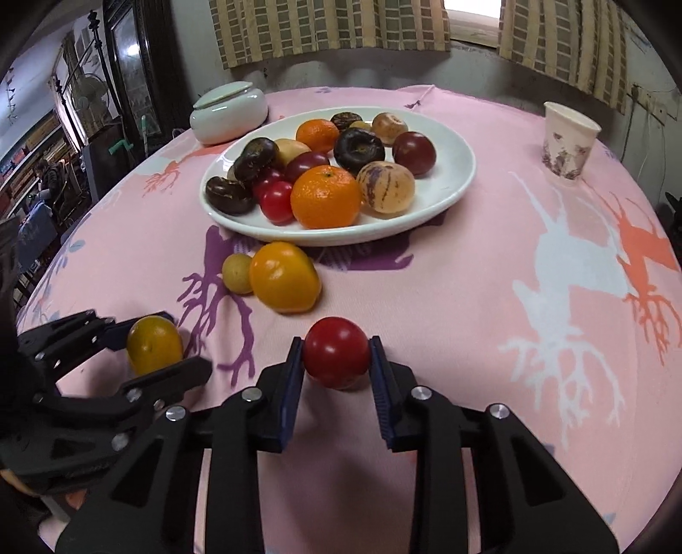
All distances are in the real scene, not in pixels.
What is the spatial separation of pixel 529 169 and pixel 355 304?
0.255m

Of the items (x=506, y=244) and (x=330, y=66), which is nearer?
(x=506, y=244)

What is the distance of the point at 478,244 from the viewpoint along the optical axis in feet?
0.550

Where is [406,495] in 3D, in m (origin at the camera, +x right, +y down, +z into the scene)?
(0.031, 0.098, 0.086)

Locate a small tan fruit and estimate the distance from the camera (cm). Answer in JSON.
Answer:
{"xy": [238, 273], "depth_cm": 15.1}

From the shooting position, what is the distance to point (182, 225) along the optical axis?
0.225 meters

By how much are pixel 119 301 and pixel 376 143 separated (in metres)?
0.276

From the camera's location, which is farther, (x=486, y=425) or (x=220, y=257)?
(x=220, y=257)

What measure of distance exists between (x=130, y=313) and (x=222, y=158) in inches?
7.26

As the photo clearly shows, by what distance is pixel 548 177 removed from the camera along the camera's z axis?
206 millimetres

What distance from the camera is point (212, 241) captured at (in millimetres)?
190

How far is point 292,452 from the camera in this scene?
105mm

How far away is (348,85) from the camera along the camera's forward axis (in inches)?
31.82

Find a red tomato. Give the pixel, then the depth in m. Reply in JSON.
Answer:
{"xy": [336, 352], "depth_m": 0.103}

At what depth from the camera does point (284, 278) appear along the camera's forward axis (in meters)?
0.133

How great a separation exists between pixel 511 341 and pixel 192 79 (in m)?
1.658

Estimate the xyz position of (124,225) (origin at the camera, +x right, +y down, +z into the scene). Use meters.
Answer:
(-0.280, -0.070, 0.254)

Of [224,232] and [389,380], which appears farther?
[224,232]

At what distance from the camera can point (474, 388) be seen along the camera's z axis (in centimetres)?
11.2
